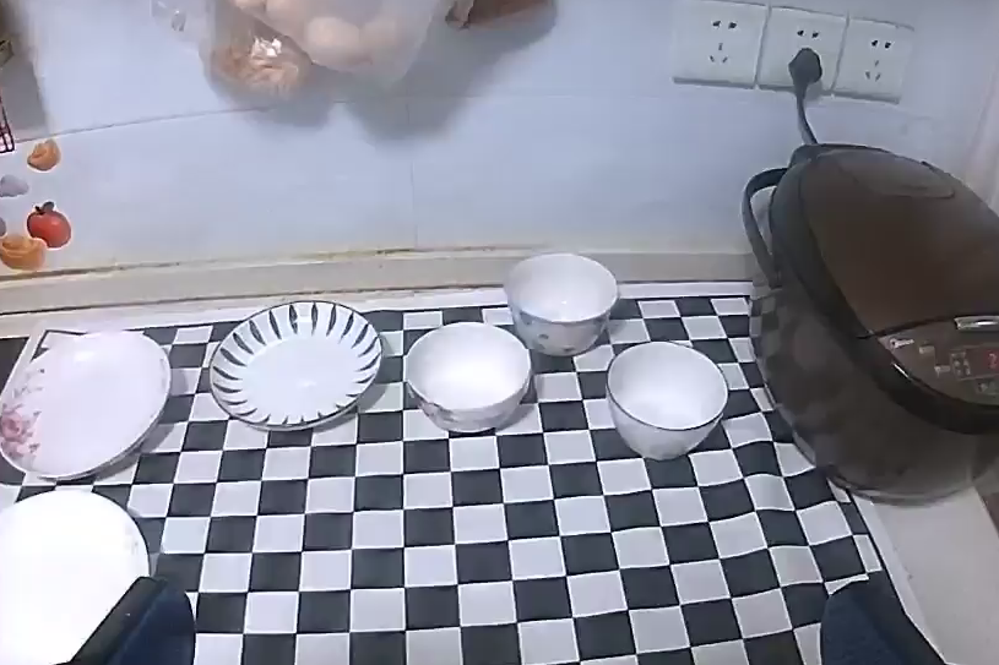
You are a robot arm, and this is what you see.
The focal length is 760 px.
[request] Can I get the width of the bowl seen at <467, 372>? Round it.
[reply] about 5 inches
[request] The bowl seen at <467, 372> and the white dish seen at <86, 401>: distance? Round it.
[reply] about 16 inches
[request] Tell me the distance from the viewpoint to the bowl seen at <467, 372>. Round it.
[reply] about 27 inches
